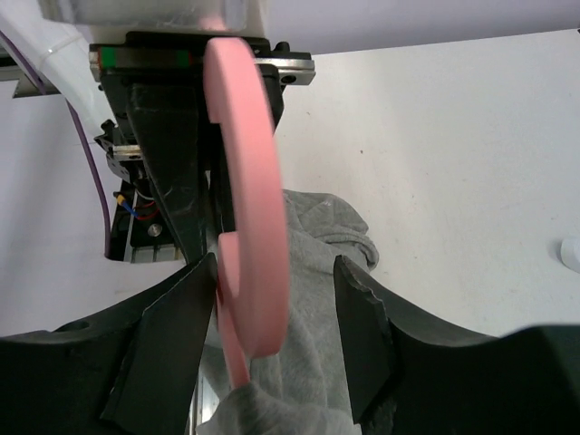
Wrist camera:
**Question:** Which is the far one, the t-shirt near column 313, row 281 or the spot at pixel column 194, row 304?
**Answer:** The t-shirt near column 313, row 281

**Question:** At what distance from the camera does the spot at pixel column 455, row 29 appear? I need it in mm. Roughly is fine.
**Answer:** 685 mm

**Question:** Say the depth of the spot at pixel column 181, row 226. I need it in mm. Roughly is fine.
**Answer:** 160 mm

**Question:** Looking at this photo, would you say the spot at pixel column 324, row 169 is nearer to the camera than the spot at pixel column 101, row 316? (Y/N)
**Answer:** N

